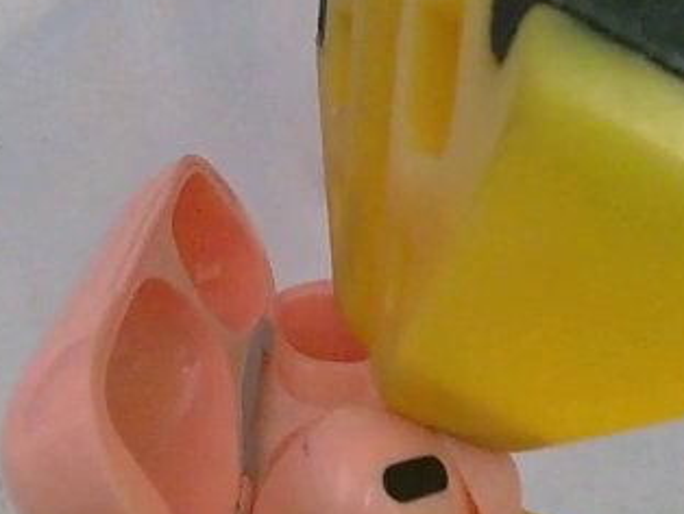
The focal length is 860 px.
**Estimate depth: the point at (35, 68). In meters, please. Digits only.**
0.471

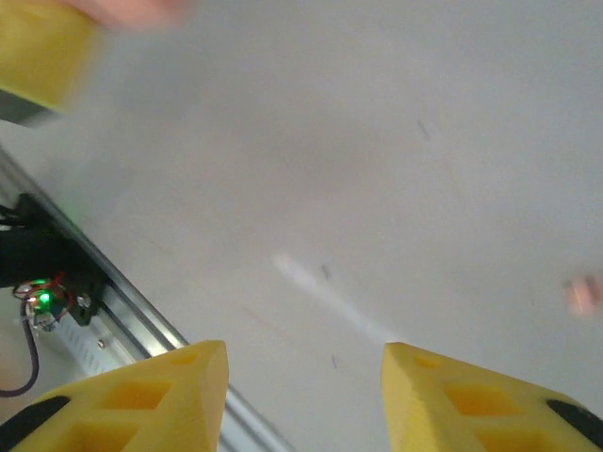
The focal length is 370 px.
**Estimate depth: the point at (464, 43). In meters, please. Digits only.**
0.212

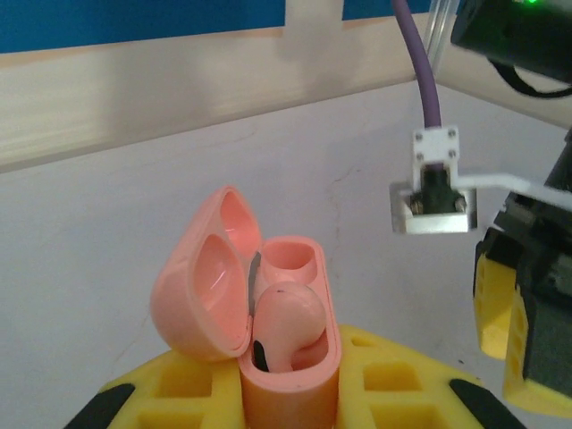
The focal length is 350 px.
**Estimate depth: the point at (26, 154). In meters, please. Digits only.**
0.460

